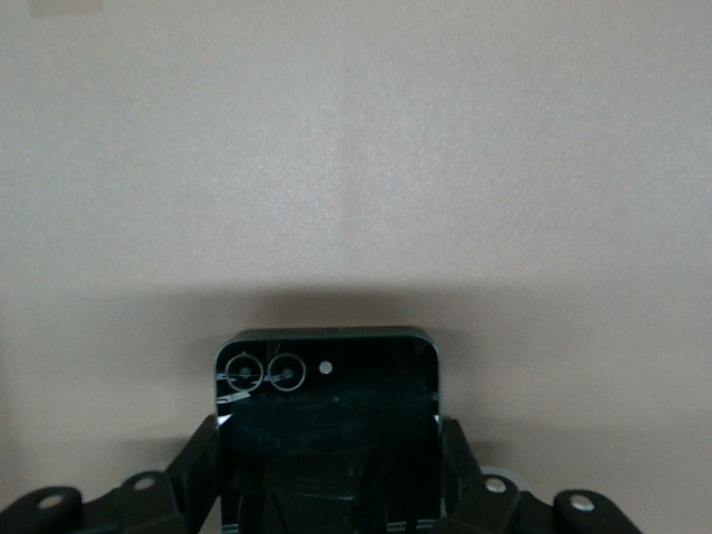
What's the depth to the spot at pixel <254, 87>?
Maybe 5.7 inches.
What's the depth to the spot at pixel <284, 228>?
Maybe 5.9 inches.
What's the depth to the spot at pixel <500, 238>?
Maybe 5.9 inches.
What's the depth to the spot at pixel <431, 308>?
Maybe 6.0 inches.
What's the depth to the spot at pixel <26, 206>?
Maybe 5.7 inches.
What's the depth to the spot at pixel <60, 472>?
Maybe 5.9 inches.
